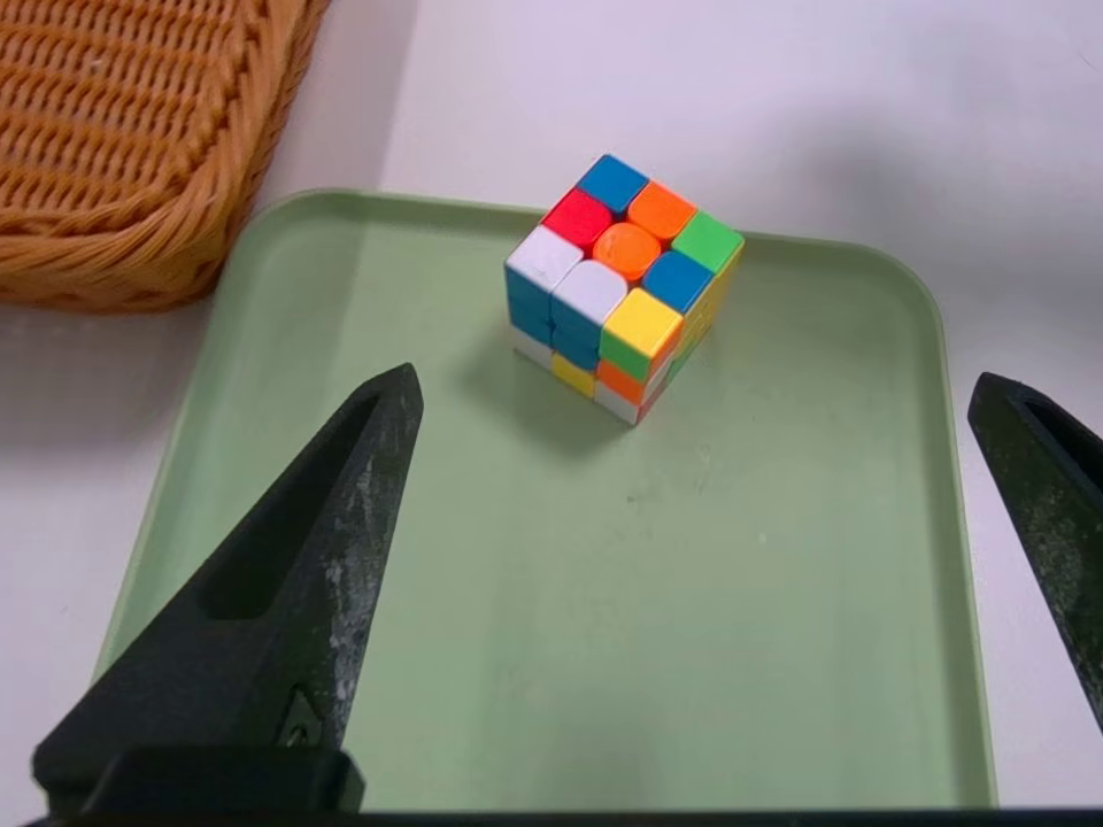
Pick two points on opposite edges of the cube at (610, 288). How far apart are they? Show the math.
Actual span ~ 7.4 cm
Edges: (554, 374), (674, 194)
Span in pixels = sqrt((674 - 554)**2 + (374 - 194)**2) = 216 px
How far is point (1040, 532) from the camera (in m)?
0.101
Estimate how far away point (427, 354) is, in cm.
27.3
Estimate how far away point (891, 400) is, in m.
0.284
